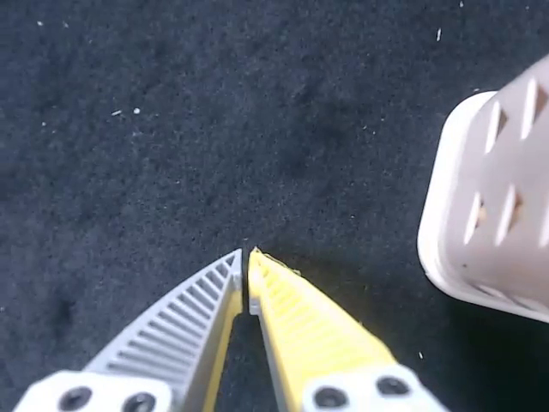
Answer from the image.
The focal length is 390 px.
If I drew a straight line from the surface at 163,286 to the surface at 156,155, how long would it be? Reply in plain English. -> Approximately 45 millimeters.
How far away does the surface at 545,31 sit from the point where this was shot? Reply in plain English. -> About 139 millimeters.
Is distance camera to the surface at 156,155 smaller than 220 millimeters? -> yes
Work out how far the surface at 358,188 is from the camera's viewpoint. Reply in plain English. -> Depth: 135 millimeters.
